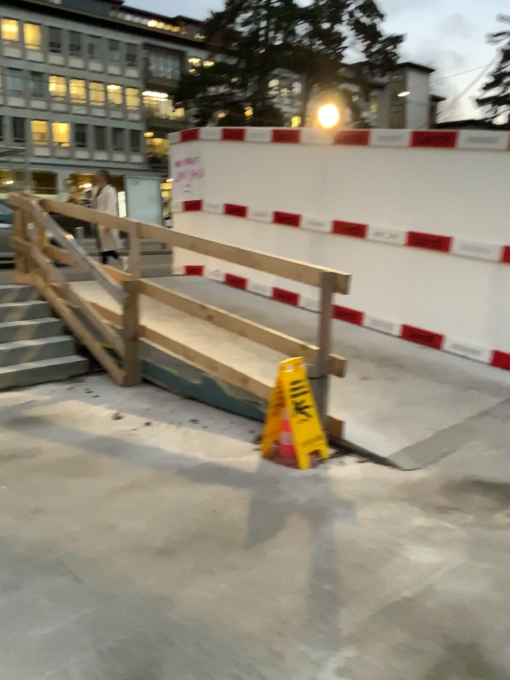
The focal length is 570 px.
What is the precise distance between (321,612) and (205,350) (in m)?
2.91

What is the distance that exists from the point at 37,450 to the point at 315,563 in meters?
2.18

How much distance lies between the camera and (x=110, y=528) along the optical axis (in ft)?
8.96

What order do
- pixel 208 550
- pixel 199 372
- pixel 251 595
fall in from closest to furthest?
pixel 251 595, pixel 208 550, pixel 199 372

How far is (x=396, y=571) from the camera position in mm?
2376

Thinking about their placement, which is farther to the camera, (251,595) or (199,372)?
(199,372)

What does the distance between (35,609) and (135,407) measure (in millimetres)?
2611

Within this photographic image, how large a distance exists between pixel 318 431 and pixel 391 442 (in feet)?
1.70

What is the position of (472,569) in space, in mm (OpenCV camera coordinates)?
(905, 953, 2398)

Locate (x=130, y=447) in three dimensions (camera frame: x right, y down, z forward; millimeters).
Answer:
(-831, 713, 3812)

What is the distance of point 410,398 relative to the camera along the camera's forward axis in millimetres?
4354

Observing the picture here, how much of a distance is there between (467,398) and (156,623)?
3.12 metres

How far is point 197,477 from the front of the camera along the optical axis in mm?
3307

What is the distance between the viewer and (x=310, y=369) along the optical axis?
11.8 feet

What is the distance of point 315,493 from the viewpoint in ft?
10.0

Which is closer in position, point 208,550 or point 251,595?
point 251,595

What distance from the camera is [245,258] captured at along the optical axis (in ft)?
13.5

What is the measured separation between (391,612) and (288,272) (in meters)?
2.20

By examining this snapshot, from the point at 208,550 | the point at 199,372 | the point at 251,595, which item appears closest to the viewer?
the point at 251,595

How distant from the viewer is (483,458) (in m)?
3.47

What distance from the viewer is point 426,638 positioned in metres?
2.01

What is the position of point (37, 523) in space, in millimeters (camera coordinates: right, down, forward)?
(-1057, 891, 2805)
